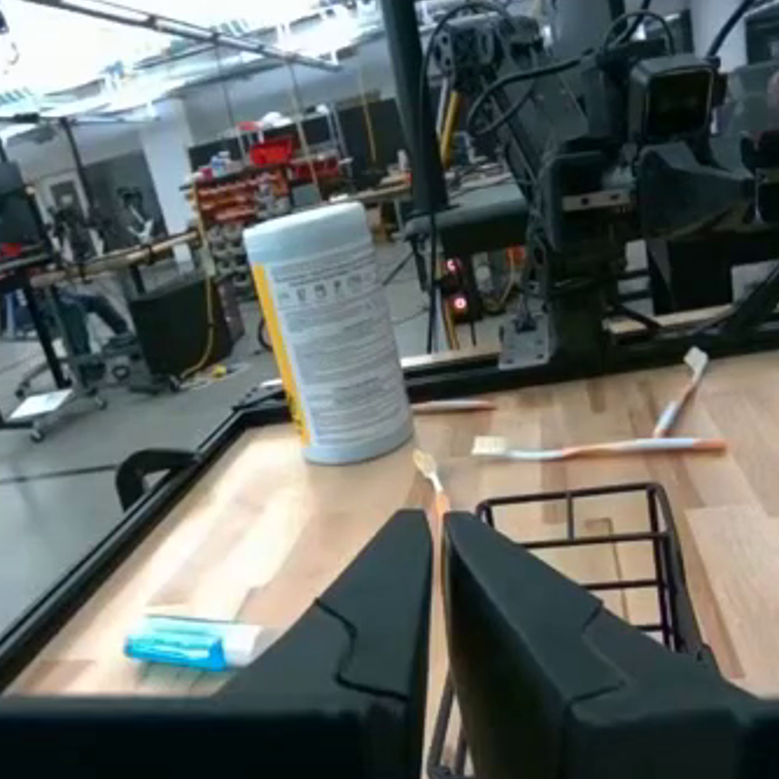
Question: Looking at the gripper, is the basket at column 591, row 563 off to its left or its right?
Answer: Right.

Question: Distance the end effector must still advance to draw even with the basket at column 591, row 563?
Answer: 26.6 cm.

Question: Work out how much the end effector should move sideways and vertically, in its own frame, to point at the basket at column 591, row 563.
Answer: 11.5 cm right and 16.8 cm down.

